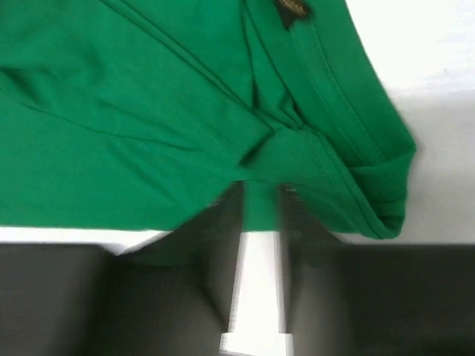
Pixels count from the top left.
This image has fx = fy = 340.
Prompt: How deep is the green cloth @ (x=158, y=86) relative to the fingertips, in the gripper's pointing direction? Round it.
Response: 6 cm

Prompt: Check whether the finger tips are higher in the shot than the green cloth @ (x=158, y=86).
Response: no

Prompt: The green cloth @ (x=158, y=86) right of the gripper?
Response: no

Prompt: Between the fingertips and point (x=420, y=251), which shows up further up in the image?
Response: the fingertips

